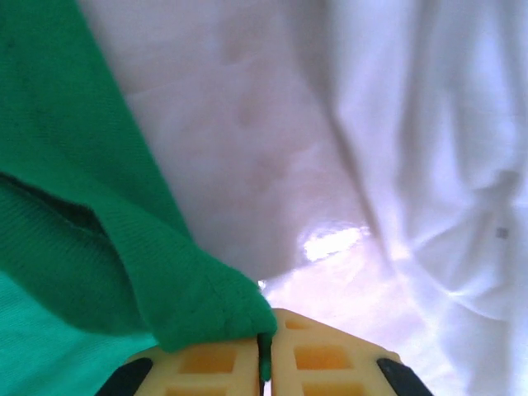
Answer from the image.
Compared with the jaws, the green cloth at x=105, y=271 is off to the left.
